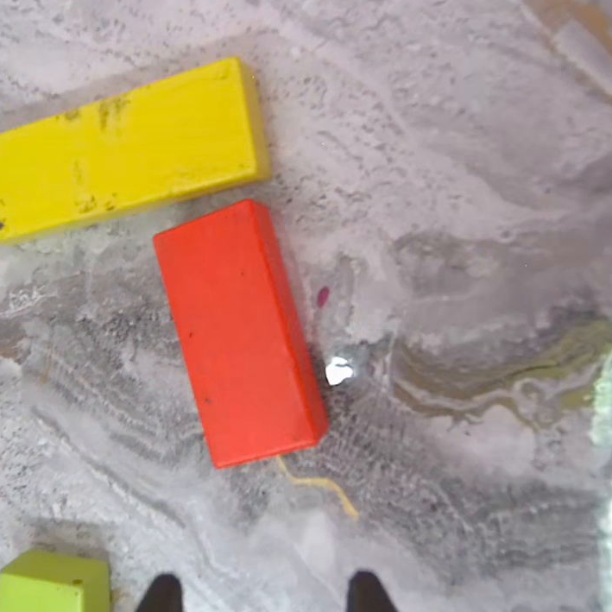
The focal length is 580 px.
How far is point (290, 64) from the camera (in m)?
0.157
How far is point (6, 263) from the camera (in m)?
0.186
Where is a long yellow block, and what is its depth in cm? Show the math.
Position in the image: (145, 148)
Endpoints: (101, 101), (129, 212)
Apparent size = sqrt((129 - 101)^2 + (212 - 101)^2) = 114 px
Physical size ≈ 2.9 cm
Depth = focal length * physical size / apparent size = 580 * 2.9 / 114 = 14.8 cm
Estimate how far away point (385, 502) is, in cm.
15.2
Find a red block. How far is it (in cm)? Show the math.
Position in the image: (219, 253)
Endpoints: (183, 349), (298, 318)
Apparent size = sqrt((298 - 183)^2 + (349 - 318)^2) = 119 px
Physical size ≈ 3.1 cm
Depth = focal length * physical size / apparent size = 580 * 3.1 / 119 = 15.1 cm
